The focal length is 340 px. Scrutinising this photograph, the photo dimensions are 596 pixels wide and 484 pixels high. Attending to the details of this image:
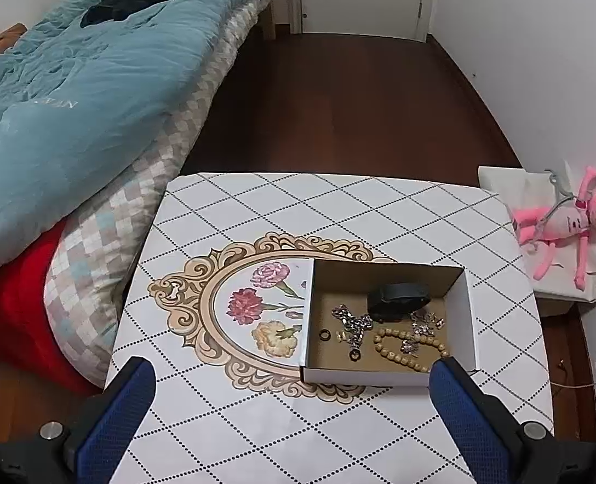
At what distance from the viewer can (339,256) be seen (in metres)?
0.440

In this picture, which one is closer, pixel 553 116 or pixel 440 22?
pixel 553 116

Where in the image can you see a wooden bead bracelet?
(402, 357)

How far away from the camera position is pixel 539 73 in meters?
0.860

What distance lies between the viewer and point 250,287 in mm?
417

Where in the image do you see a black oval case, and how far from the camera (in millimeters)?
(397, 299), 349 millimeters

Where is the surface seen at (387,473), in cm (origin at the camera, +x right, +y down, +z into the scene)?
(9.6, 24.2, 28.3)

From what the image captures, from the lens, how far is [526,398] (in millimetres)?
313

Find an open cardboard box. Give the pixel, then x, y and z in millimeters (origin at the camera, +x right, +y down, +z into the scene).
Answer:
[467, 328], at (180, 89, 316)

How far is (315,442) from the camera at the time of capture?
0.308 m

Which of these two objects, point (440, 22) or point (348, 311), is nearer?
point (348, 311)

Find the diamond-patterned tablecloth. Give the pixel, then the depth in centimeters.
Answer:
(288, 448), 30.4 centimeters

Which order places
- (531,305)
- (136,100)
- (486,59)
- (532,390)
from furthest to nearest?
(486,59) → (136,100) → (531,305) → (532,390)

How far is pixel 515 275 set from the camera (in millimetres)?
415

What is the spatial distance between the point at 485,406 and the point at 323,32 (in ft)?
7.887

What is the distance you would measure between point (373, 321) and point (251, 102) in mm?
1327

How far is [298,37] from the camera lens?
1.935m

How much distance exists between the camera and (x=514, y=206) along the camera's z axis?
2.668ft

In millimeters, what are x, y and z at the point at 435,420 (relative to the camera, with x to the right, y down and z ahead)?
(154, 196, 313)

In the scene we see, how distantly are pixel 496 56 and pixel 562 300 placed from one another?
109.5 centimetres

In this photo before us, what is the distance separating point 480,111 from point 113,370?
1708 millimetres
